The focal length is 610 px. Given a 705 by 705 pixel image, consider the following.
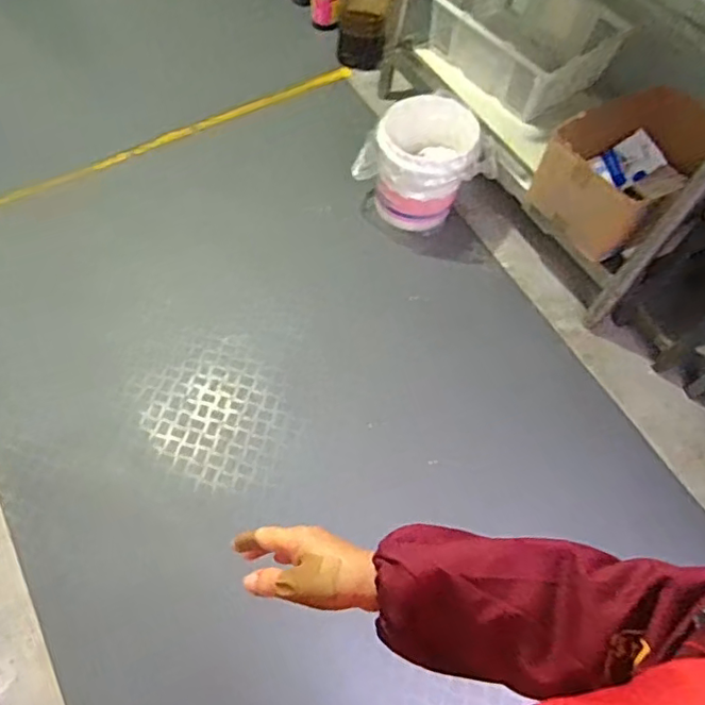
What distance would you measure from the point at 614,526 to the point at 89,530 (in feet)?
4.169

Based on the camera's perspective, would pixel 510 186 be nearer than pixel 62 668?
No

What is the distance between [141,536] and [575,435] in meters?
1.112

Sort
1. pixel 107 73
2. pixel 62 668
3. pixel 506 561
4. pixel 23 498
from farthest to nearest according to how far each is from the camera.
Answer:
1. pixel 107 73
2. pixel 23 498
3. pixel 62 668
4. pixel 506 561

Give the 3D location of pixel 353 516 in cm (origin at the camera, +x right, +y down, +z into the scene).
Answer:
(-0.4, 41.9, 151.7)

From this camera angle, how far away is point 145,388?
4.970ft

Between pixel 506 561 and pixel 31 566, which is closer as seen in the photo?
pixel 506 561

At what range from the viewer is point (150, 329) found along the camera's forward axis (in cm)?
162.3

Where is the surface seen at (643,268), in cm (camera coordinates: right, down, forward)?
(67.3, -18.3, 160.8)

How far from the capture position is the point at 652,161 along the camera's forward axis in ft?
5.709

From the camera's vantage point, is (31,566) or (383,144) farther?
(383,144)

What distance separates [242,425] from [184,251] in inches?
24.00

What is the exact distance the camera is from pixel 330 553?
44.4 cm

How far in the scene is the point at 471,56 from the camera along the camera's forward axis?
1.938m

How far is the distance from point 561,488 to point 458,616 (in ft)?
4.267

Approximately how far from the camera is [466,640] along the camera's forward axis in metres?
0.408

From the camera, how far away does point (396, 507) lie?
5.121 feet

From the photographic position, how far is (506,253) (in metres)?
1.865

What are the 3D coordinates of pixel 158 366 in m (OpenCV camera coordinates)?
(-0.514, 0.040, 1.554)

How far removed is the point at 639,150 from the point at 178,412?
1.342 metres

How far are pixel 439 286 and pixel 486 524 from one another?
63.6cm

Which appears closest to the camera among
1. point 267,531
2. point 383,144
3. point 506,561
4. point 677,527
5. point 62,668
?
point 506,561

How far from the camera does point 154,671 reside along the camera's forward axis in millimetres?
1190
